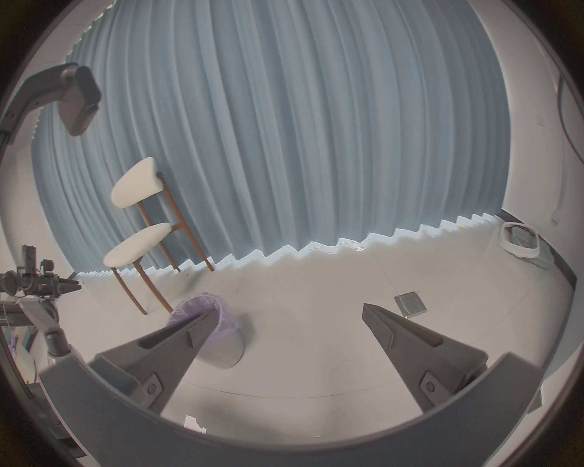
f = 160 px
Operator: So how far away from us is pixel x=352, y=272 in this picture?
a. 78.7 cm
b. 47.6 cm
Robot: a. 78.7 cm
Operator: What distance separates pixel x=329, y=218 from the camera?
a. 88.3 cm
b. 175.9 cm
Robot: a. 88.3 cm
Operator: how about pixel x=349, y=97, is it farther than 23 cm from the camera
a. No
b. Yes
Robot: b. Yes
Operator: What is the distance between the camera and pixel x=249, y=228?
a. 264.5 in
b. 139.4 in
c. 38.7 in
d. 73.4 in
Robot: c. 38.7 in
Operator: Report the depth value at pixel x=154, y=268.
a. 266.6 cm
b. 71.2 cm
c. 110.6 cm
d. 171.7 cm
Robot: c. 110.6 cm
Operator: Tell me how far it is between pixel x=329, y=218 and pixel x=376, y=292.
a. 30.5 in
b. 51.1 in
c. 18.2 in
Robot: c. 18.2 in
